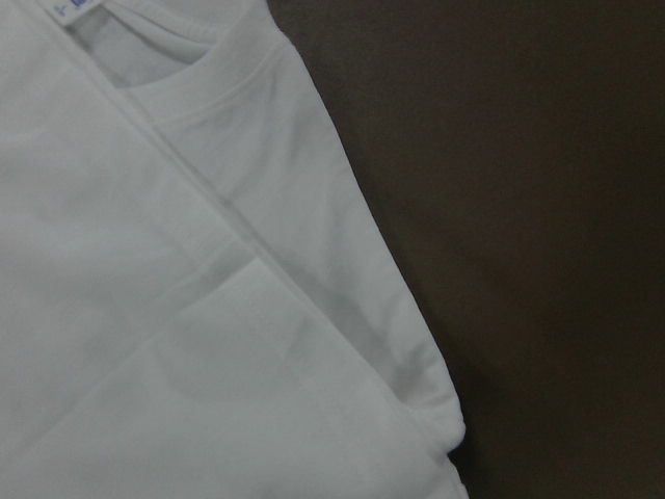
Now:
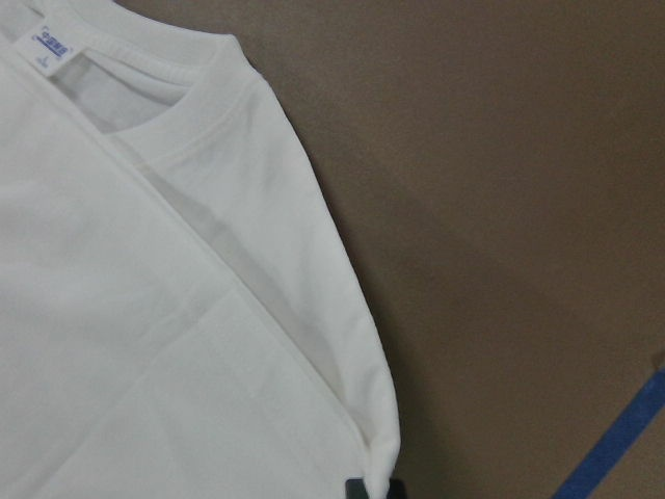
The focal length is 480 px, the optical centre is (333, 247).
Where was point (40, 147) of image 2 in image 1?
[48, 97]
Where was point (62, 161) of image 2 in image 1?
[70, 115]
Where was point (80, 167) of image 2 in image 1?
[88, 123]
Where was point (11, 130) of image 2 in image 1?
[21, 76]
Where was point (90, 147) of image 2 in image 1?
[101, 103]
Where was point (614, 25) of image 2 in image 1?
out of view
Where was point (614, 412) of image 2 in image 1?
out of view
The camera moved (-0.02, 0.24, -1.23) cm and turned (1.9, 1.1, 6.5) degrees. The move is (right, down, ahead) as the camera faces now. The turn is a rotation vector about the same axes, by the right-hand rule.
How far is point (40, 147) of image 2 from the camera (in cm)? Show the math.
In image 1: (48, 97)
Lens distortion: small
With the camera's turn undone = (48, 97) rotated by (-1.9, -1.1, -6.5) degrees = (24, 146)
Disparity in x = 24 - 40 = -16 px
Pixels from centre = 24 - 333 = -309 px
Depth = (focal length * move right - pixels from centre * move ahead) / disparity = (480 * (-0.02) - (-309) * (-1.23)) / (-16) = (-9.6 - 380.07) / (-16) = -389.67 / (-16) = 24.4 cm
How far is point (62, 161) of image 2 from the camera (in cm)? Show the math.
In image 1: (70, 115)
Lens distortion: small
With the camera's turn undone = (70, 115) rotated by (-1.9, -1.1, -6.5) degrees = (47, 162)
Disparity in x = 47 - 62 = -15 px
Pixels from centre = 47 - 333 = -286 px
Depth = (focal length * move right - pixels from centre * move ahead) / disparity = (480 * (-0.02) - (-286) * (-1.23)) / (-15) = (-9.6 - 351.78) / (-15) = -361.38 / (-15) = 24.1 cm
